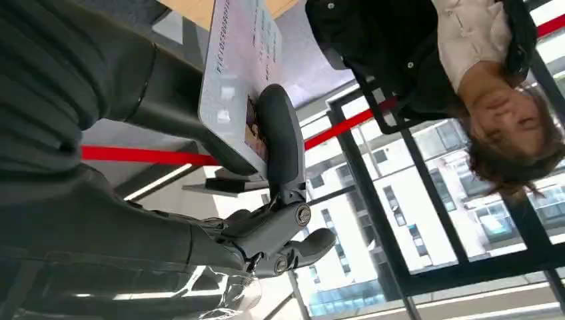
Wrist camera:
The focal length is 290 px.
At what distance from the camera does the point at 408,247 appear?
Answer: 3.29 meters
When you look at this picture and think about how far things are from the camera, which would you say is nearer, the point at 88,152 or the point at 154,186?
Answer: the point at 88,152
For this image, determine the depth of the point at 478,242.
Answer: 2.95 meters
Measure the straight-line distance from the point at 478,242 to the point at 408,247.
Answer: 0.69 meters
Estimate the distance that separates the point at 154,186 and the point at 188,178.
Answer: 0.58 meters
